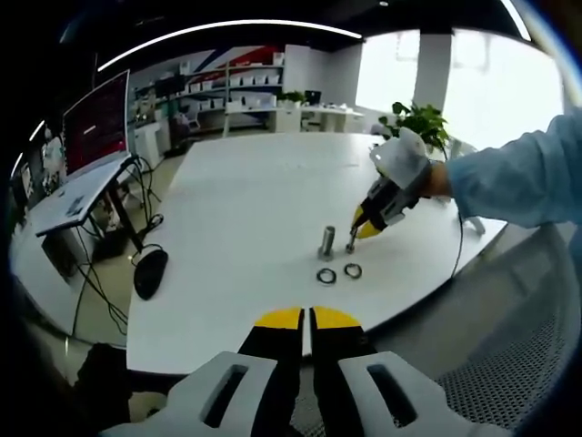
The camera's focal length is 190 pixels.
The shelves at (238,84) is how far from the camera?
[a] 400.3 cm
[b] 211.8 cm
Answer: a
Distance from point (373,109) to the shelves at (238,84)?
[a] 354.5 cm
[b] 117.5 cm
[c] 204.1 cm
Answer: a
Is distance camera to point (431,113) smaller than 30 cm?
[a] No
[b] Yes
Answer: a
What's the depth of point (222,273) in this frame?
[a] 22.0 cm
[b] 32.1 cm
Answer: b
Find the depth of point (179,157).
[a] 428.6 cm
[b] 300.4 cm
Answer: b
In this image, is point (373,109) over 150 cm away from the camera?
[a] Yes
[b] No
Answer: a
